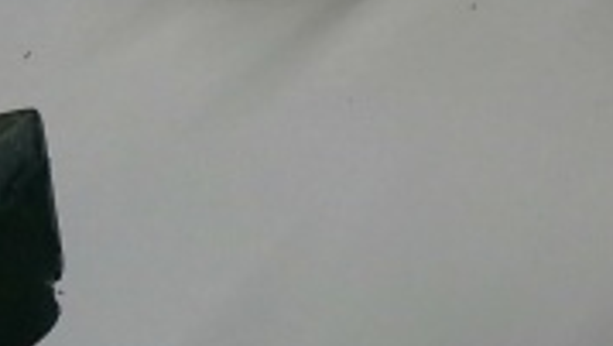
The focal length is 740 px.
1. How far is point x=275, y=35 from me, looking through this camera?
27.0 centimetres.
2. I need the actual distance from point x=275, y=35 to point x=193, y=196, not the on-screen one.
8.1 centimetres.
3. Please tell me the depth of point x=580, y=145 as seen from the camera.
19.5 centimetres.
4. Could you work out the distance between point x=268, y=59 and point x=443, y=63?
6.2 centimetres.
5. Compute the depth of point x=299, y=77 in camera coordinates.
24.7 centimetres.
